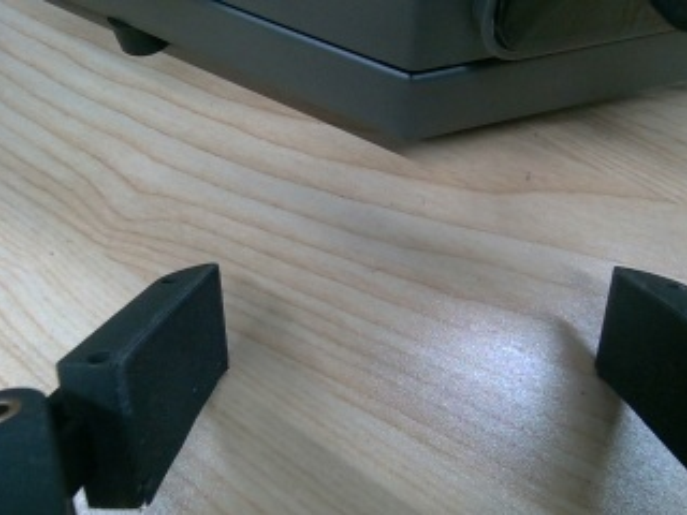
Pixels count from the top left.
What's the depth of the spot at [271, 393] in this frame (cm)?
About 13.9 cm.
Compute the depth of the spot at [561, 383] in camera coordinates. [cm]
Around 13.1 cm.
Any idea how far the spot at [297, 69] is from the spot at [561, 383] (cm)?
That's roughly 14.4 cm.
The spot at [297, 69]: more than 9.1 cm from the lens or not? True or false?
true
